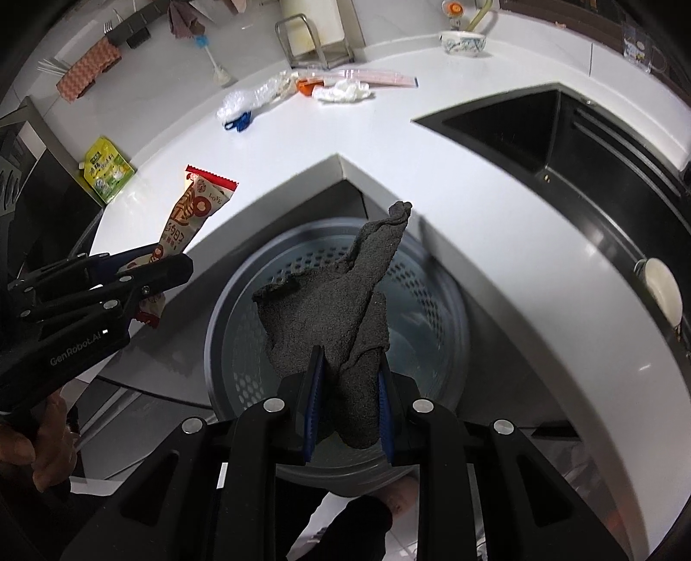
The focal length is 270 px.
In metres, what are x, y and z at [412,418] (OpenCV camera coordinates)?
(0.020, 0.037, 0.072)

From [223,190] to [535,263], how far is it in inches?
8.73

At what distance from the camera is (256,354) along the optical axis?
12.91 inches

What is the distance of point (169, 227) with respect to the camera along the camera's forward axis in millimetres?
137

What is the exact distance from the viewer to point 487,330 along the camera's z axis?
0.19 metres

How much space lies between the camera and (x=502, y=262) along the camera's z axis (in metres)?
0.15

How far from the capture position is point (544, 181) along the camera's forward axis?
1.316ft

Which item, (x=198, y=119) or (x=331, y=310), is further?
(x=198, y=119)

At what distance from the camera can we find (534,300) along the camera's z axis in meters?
0.13

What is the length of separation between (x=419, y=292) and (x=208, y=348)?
24.0cm

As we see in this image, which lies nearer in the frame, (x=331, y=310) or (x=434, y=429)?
(x=434, y=429)

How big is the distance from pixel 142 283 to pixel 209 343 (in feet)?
0.57

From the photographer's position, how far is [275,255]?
0.983ft

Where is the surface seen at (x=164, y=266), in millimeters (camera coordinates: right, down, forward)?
(-100, -16, 121)

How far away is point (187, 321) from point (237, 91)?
1.296 feet

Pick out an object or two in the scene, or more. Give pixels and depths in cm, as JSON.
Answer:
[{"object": "dark grey rag", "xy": [341, 302], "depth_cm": 12.4}]

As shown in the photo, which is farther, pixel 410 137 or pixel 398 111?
pixel 398 111

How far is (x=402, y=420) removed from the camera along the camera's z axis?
73 mm
